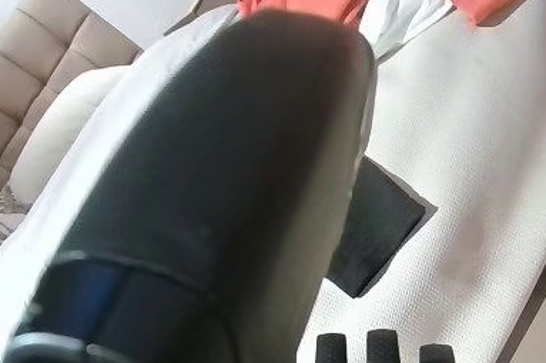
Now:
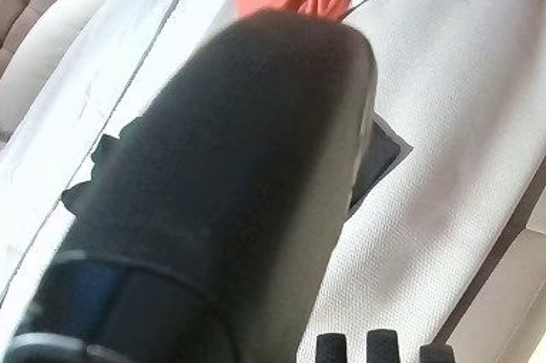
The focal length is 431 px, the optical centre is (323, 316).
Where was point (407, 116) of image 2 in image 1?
[429, 177]
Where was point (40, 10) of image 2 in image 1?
[57, 89]
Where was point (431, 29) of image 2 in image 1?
[446, 93]
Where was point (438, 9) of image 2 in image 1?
[452, 73]
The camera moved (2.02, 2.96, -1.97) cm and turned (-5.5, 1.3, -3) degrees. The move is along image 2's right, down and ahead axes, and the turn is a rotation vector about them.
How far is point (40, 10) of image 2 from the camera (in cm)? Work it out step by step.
Match in image 1: (57, 89)
Lens distortion: too large to triangulate
Depth ~ 139.1 cm
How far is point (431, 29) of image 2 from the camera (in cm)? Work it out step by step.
Match in image 1: (446, 93)
Lens distortion: too large to triangulate
Depth ~ 48.1 cm
